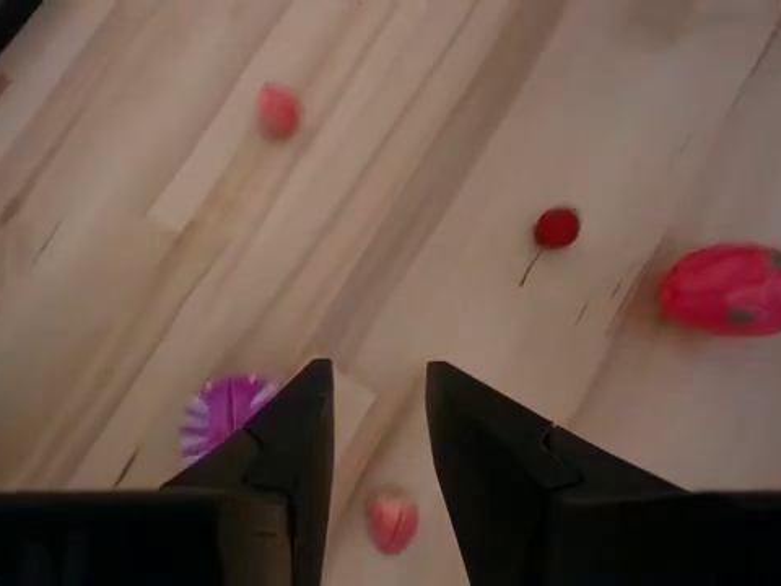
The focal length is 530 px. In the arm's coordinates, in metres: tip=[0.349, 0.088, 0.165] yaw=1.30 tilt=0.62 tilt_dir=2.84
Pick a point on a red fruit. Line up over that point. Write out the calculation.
Red fruit: at (742, 290)
Going straight down, the gripper lands at: (346, 421)
Gap right in the picture ≈ 0.184 m
Gap up in the picture ≈ 0.056 m
Picture right, in the arm's axes = (cos(yaw), sin(yaw)) = (cos(1.30), sin(1.30)) = (0.267, 0.964)
Picture up, in the arm's axes = (-sin(yaw), cos(yaw)) = (-0.964, 0.267)
Move = gap right × picture right + gap up × picture up = 0.184 × (0.267, 0.964) + 0.056 × (-0.964, 0.267) = (-0.005, 0.192) m
Target = tip + move = (0.349, 0.088) + (-0.005, 0.192) = (0.344, 0.280) m
Length of the move = √((-0.005)² + 0.192²) = 0.192 m
Lined up before the move (within 0.02 m)? 0.192 ≥ 0.02, so no
